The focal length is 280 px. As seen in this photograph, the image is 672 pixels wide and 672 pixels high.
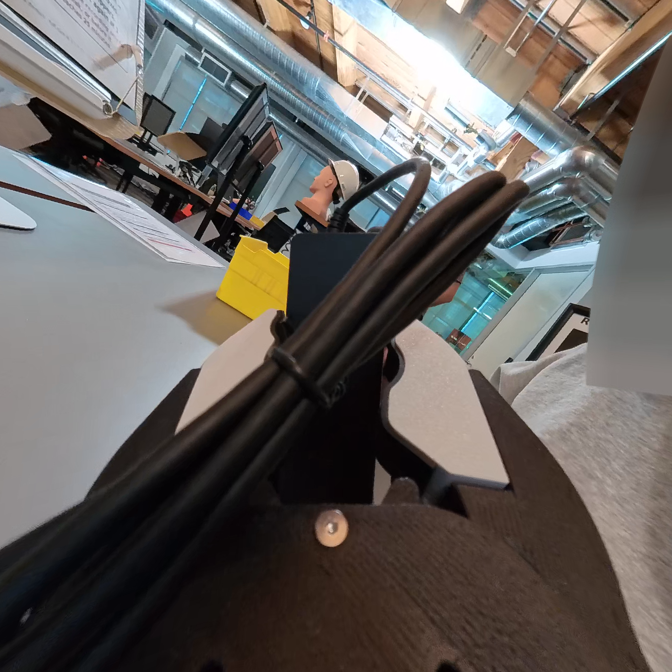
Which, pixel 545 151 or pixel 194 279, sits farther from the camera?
pixel 545 151

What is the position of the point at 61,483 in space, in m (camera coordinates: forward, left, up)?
(0.123, 0.119, -0.064)

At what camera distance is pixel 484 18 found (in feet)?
8.063

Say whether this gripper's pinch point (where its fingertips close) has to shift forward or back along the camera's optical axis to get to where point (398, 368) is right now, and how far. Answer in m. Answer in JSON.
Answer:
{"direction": "back", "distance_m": 0.050}

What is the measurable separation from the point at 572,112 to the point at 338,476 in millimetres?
3318

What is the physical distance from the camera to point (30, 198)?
0.343 metres

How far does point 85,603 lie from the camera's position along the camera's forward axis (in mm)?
41

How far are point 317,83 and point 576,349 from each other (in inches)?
211.87

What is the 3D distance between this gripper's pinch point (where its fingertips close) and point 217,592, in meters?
0.114

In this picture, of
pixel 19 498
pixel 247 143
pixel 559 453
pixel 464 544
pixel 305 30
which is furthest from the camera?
pixel 305 30

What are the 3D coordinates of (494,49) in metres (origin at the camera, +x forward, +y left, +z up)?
(2.066, -1.158, 2.099)

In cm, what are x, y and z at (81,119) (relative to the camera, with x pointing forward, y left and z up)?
(26.1, 23.6, 20.1)

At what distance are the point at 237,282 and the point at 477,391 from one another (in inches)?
16.17

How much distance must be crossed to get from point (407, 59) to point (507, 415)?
129.87 inches

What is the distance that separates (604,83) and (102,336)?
3.344m

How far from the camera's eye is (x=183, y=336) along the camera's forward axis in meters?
0.289

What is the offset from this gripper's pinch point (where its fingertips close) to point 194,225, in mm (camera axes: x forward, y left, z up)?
(2867, 1507, 1175)

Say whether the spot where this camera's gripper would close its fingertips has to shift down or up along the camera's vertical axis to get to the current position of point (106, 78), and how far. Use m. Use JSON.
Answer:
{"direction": "up", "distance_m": 0.233}

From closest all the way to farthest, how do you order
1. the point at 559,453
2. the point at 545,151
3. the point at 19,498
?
the point at 19,498 < the point at 559,453 < the point at 545,151

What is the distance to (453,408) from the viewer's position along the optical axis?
7.9 centimetres

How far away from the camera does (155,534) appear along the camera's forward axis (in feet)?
0.150

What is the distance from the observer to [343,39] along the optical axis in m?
3.467

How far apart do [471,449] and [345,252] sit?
83mm

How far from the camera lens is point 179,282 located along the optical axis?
40.7 cm

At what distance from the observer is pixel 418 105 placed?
3.494 metres

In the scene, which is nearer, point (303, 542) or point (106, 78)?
point (303, 542)
